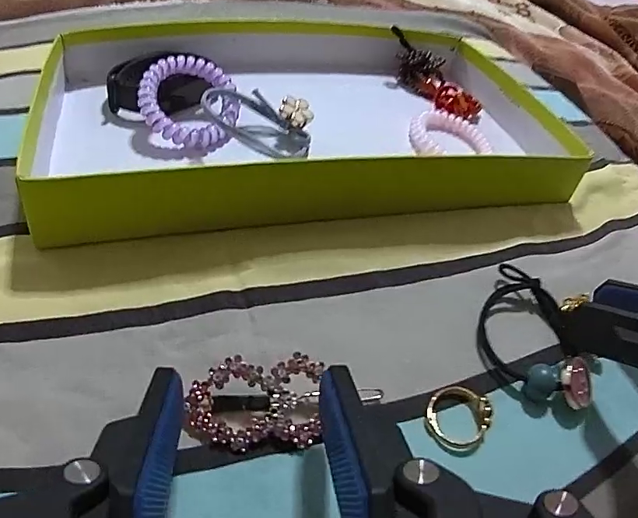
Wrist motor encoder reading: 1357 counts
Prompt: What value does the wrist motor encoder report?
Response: 1357 counts

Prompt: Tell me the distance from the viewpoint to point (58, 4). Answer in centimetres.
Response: 47.8

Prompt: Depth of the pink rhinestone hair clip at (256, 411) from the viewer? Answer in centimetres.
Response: 13.4

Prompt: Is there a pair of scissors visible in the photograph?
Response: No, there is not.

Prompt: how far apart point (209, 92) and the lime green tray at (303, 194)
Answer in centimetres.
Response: 8.4

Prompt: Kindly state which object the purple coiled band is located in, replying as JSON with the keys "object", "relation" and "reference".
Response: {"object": "purple coiled band", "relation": "in", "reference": "lime green box"}

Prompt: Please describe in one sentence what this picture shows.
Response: A robotic gripper with black and blue jaws is positioned around a pink beaded hair clip on a striped cloth, with a gold-coloured ring and a dark cord band nearby and a lime green box of hair ties and similar accessories behind.

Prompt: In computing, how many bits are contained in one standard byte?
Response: Eight bits

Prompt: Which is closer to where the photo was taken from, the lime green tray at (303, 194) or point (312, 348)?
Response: point (312, 348)

